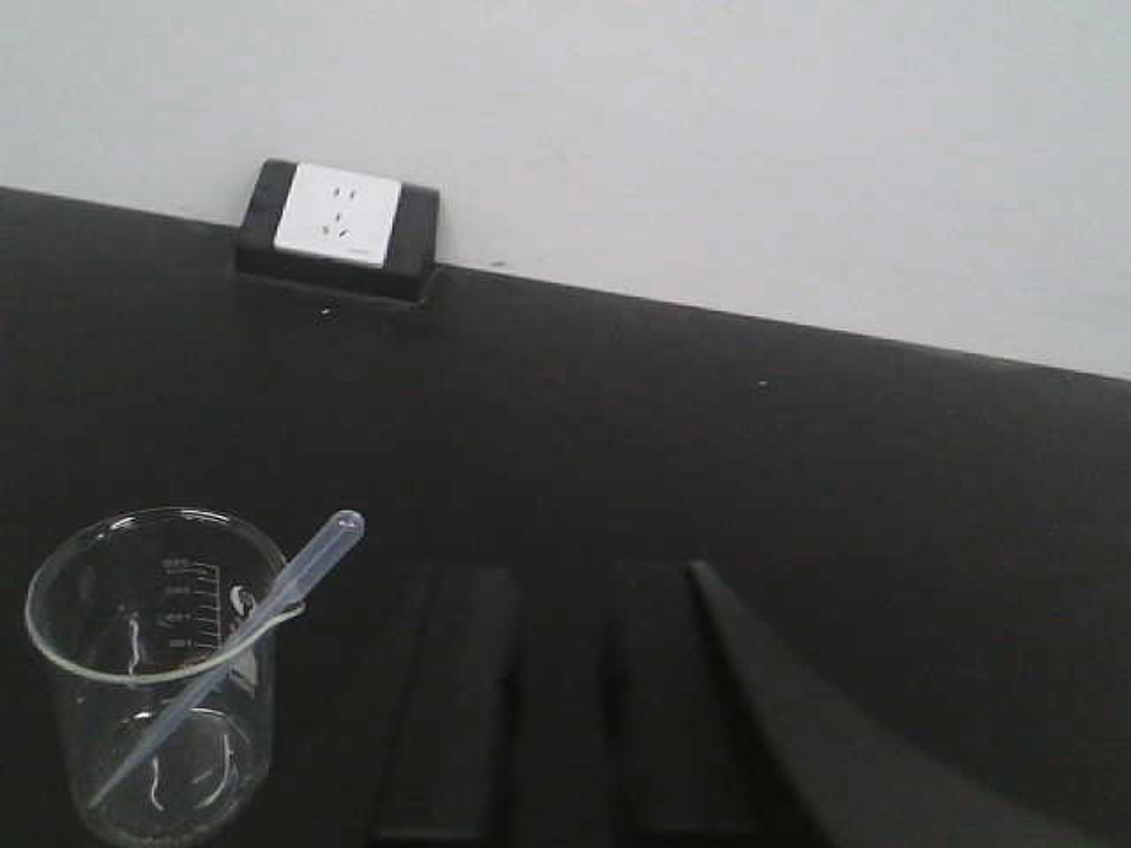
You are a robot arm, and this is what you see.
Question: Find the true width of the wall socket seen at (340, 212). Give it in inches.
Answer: Roughly 3.4 in.

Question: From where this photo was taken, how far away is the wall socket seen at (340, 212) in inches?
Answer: Roughly 28.2 in.

